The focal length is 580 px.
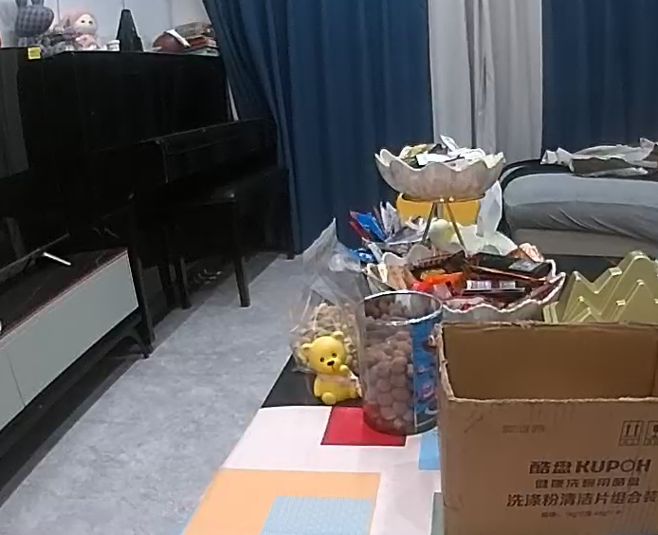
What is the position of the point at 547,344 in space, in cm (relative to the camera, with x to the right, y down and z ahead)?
(20.9, 6.9, 53.0)

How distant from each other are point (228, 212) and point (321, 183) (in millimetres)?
779

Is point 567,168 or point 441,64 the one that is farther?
point 441,64

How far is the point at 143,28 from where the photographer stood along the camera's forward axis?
8.911 ft

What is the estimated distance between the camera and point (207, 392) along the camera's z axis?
167.1 cm

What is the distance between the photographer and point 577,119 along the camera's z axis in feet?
8.72

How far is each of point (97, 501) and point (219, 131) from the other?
152.4 cm

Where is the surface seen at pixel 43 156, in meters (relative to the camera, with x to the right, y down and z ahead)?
(-0.977, -0.431, 1.833)

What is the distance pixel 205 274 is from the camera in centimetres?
269.4

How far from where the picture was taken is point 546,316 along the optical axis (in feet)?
2.21

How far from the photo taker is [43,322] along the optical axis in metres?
1.42

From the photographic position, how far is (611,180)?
6.930ft

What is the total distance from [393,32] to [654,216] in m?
1.48

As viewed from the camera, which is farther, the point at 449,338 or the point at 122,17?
the point at 122,17

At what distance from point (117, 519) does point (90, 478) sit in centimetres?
20.7

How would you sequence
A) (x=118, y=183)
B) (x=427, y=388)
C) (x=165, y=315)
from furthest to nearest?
(x=165, y=315) > (x=118, y=183) > (x=427, y=388)

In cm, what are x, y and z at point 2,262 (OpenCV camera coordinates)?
(-104.7, -7.7, 168.0)

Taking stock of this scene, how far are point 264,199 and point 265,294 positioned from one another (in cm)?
44.7

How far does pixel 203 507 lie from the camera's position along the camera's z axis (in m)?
0.54

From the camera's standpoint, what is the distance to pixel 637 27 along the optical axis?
2.46 m

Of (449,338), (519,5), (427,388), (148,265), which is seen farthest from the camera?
(519,5)

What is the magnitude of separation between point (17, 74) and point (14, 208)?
0.45m

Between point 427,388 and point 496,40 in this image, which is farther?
point 496,40
